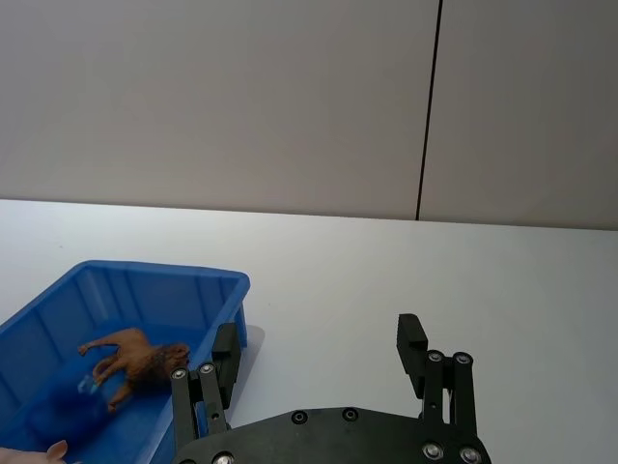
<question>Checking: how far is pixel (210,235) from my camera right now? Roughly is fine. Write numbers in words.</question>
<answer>fifty-six centimetres</answer>
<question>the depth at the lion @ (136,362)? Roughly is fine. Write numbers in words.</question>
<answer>thirty-one centimetres</answer>
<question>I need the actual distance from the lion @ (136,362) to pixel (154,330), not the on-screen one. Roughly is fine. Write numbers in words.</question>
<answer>eight centimetres</answer>
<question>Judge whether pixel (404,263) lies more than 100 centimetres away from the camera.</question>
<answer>no</answer>
